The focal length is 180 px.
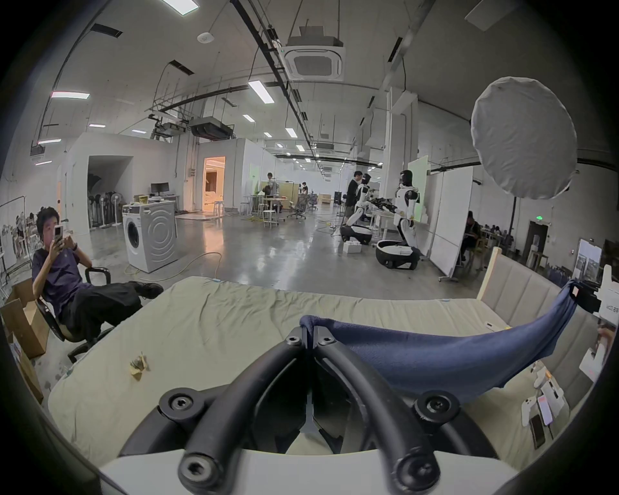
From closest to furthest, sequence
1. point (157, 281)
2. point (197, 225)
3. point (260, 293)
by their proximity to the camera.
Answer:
point (260, 293)
point (157, 281)
point (197, 225)

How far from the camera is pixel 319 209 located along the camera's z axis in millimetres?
6829

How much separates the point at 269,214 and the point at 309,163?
3162 millimetres

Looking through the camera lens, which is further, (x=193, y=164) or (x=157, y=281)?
(x=193, y=164)

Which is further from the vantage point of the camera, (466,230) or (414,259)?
(466,230)

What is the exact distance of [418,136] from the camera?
482.1cm

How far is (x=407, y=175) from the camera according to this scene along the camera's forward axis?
8.179ft

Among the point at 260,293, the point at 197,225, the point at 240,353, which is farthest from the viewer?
the point at 197,225

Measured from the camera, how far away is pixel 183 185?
5.699 m

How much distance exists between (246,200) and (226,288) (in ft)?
21.289

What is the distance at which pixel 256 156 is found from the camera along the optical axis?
6.698 meters

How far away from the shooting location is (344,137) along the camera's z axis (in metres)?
6.626

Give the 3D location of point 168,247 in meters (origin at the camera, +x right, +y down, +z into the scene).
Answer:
(-1.888, -0.019, 1.995)

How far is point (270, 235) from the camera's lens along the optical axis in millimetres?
4160

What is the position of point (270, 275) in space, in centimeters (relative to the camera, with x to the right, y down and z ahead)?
(-48.9, 34.4, 226.6)

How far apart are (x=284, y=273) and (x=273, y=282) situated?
0.283 meters

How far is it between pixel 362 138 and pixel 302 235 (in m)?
5.094

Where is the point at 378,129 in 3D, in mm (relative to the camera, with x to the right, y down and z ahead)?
(2595, -4522, 5741)

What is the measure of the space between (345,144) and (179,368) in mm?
8001

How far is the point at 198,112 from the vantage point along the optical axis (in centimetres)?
473.1

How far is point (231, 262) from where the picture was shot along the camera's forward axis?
8.141 ft

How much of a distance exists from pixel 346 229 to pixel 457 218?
2.295m

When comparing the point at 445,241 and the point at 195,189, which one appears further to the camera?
the point at 195,189
